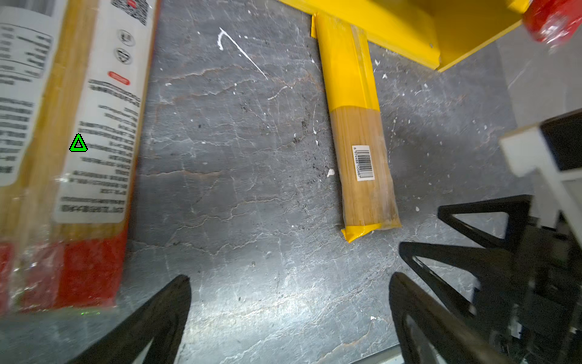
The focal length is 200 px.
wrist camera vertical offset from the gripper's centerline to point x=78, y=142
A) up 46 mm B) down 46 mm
A
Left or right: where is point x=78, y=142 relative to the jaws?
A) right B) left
B
